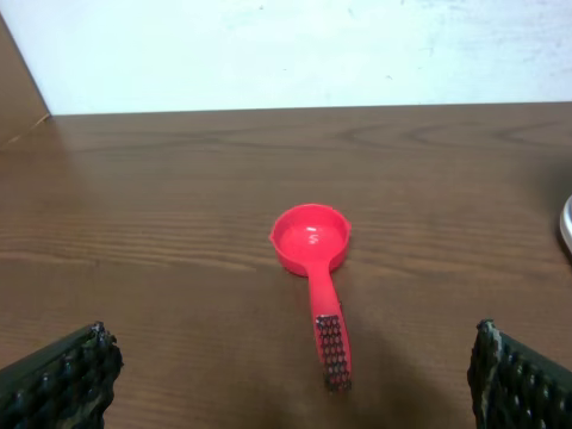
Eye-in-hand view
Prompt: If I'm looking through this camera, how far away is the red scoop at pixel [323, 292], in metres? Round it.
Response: In camera coordinates, the red scoop at pixel [323, 292] has a depth of 0.28 m.

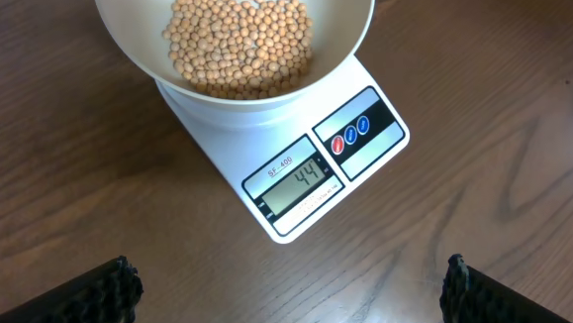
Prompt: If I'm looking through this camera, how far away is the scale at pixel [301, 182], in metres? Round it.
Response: In camera coordinates, the scale at pixel [301, 182] has a depth of 0.26 m.

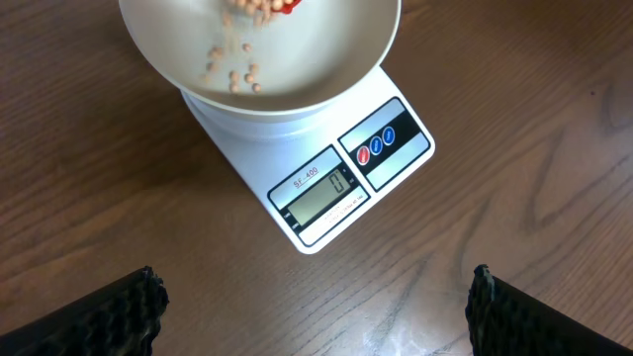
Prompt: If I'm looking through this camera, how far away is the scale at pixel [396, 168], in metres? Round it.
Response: In camera coordinates, the scale at pixel [396, 168] has a depth of 0.27 m.

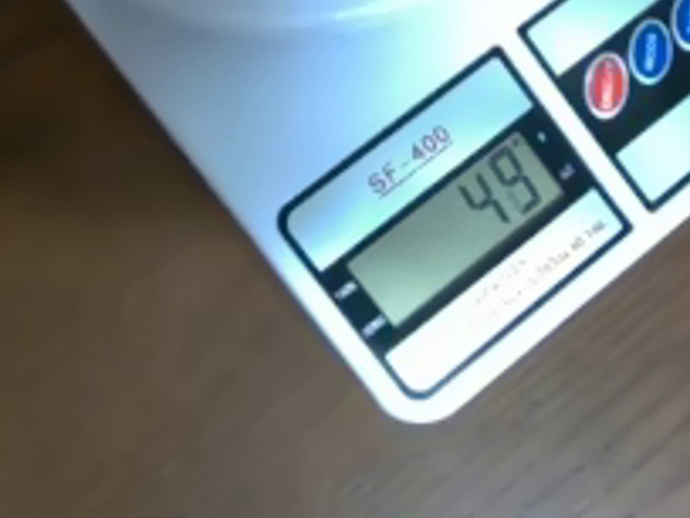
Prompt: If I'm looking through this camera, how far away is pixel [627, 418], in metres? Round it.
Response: In camera coordinates, pixel [627, 418] has a depth of 0.27 m.

